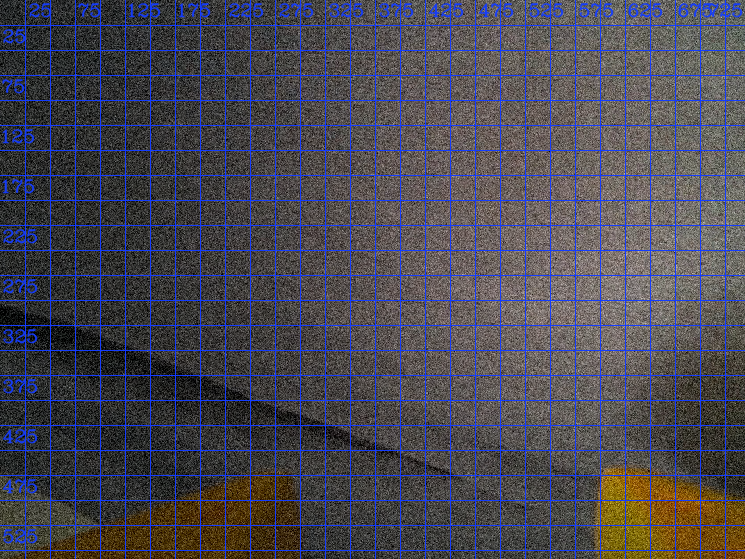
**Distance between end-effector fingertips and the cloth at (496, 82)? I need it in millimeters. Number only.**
56

